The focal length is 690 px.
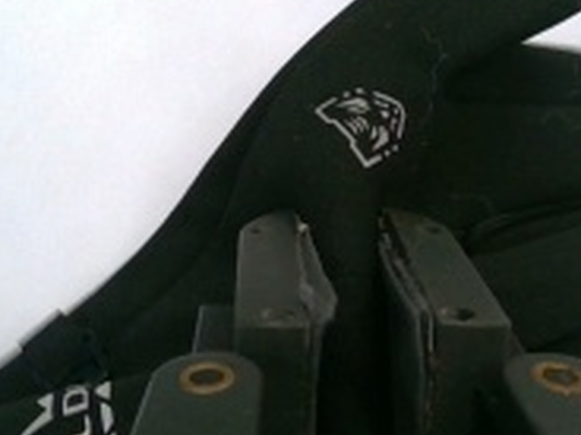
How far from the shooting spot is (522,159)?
5.89 inches

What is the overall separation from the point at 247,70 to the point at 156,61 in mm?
27

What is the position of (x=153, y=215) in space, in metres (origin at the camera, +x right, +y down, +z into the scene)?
(-0.034, 0.000, 0.170)

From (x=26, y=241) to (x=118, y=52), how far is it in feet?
0.208

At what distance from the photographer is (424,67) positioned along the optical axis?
0.359 ft

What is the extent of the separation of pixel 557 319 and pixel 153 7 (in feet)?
0.471

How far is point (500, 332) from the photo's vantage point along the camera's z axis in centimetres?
7.4

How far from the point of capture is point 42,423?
0.412 feet

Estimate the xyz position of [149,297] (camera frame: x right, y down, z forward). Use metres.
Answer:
(-0.030, 0.017, 0.144)

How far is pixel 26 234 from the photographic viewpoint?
0.168 metres

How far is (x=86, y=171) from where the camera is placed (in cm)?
17.7

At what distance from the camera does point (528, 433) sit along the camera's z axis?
63mm

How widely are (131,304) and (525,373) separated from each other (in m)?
0.094

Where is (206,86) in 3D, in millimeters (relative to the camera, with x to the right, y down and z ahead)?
(-23, -36, 191)

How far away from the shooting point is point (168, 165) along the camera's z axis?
17.8 centimetres

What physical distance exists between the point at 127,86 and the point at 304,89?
0.100 metres

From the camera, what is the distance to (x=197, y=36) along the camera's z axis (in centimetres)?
20.0
